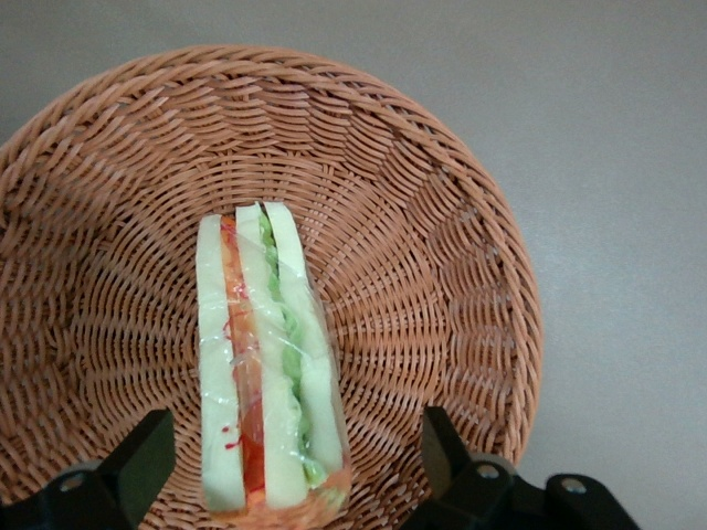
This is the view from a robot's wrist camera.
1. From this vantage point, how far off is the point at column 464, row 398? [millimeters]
approx. 240 millimeters
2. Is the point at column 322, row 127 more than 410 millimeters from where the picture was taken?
no
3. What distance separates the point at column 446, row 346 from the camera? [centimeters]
approx. 25.4 centimeters
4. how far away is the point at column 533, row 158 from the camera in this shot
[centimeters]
approx. 25.7 centimeters
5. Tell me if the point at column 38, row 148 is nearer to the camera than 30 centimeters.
yes
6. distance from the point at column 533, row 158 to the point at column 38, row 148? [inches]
approx. 10.2 inches
